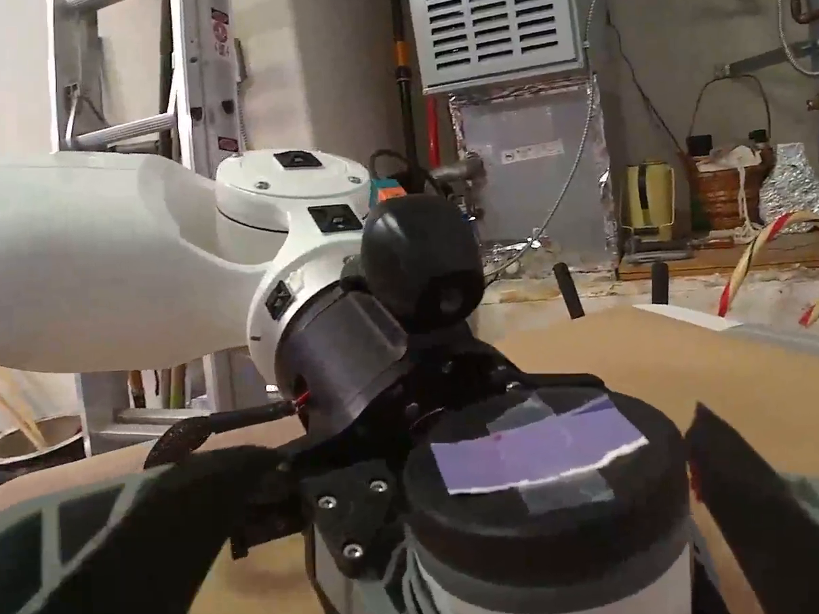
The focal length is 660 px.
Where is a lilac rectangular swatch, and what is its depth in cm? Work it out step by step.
Location: (576, 440)
Opposite edges: (441, 476), (632, 424)
Apparent span = sqrt((632 - 441)^2 + (476 - 424)^2) = 198 px
Physical span ≈ 4.6 cm
Distance = focal length * physical span / apparent span = 660 * 4.6 / 198 = 15.3 cm
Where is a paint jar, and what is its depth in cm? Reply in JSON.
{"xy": [565, 580], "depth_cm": 12.4}
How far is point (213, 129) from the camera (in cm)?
123.0
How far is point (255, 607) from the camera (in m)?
0.240
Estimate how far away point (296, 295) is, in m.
0.246
